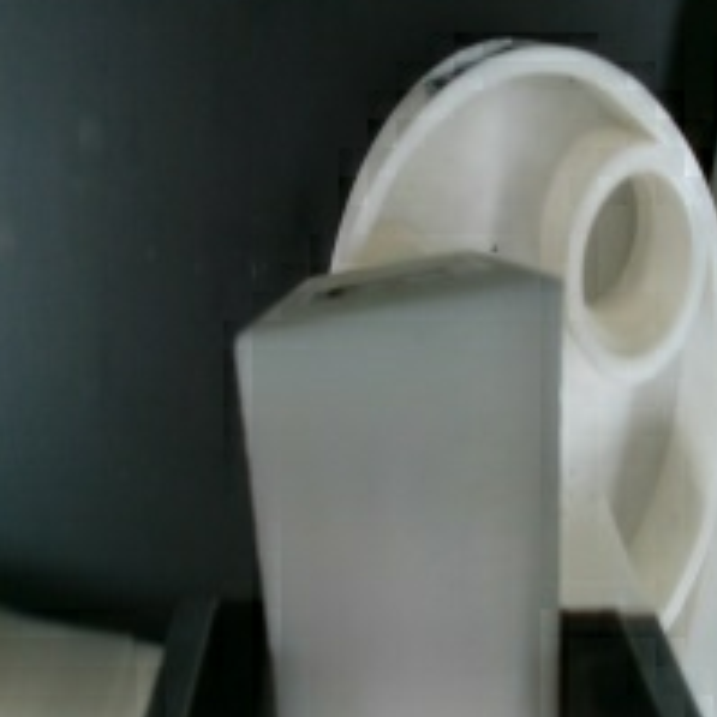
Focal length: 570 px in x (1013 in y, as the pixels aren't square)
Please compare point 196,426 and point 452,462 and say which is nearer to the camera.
point 452,462
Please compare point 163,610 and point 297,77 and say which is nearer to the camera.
point 297,77
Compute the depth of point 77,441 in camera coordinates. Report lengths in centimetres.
16.9 cm
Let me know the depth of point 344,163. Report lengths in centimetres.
15.4 cm
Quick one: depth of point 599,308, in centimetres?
15.0 cm
